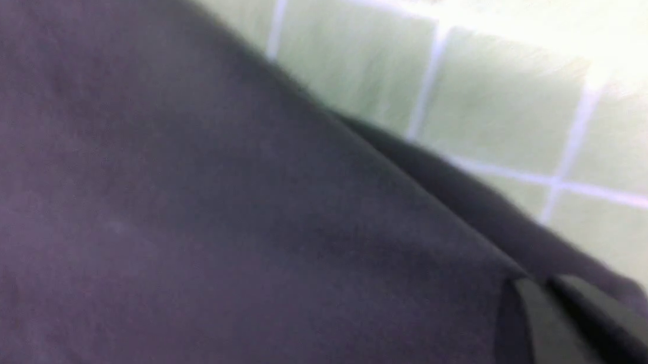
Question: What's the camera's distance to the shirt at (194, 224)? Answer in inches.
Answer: 6.3 inches

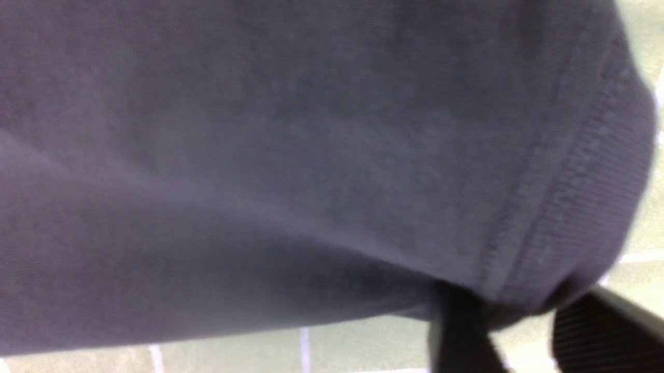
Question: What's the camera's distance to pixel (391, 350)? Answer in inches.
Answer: 6.0 inches

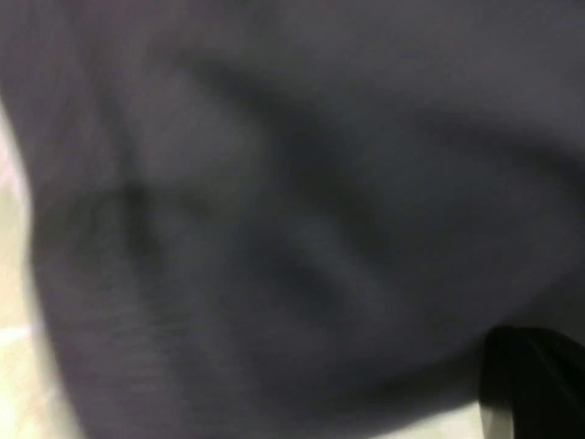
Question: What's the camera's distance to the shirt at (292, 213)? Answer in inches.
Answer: 5.7 inches

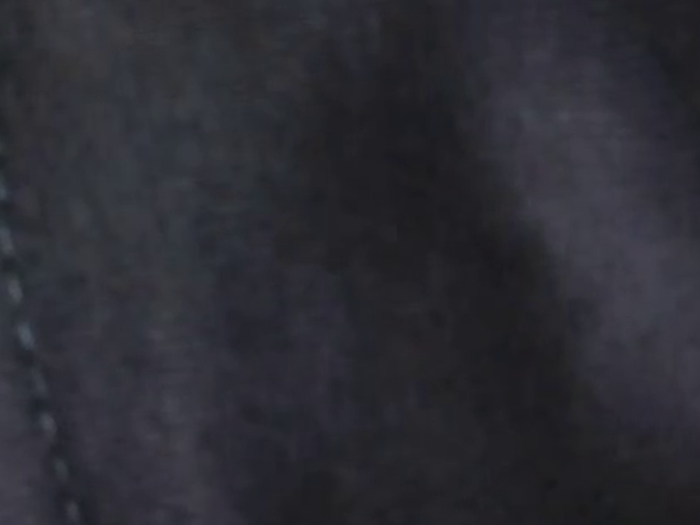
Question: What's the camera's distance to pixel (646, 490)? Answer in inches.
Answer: 4.2 inches

